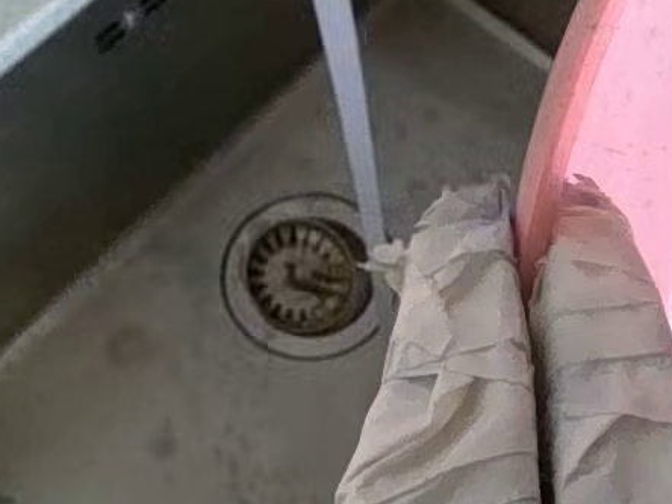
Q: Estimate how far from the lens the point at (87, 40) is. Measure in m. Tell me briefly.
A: The depth of the point at (87, 40) is 0.484m.
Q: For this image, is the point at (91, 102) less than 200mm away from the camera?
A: no
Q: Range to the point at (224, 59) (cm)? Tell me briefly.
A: Measured from the camera, the point at (224, 59) is 58.3cm away.
